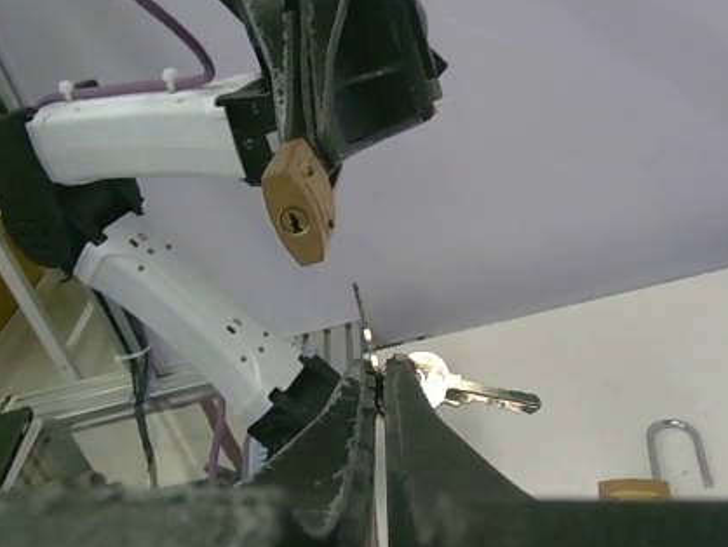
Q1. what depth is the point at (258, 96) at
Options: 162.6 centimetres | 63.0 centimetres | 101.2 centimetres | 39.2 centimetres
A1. 39.2 centimetres

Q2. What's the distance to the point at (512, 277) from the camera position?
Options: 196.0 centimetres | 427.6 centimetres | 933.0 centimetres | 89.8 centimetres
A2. 89.8 centimetres

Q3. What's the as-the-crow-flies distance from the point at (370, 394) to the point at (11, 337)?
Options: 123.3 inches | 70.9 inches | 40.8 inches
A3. 123.3 inches

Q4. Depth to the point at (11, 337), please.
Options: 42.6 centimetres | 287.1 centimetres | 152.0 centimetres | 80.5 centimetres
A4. 287.1 centimetres

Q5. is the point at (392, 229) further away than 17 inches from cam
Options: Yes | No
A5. Yes

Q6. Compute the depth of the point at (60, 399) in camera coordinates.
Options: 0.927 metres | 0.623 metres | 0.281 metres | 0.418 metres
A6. 0.927 metres

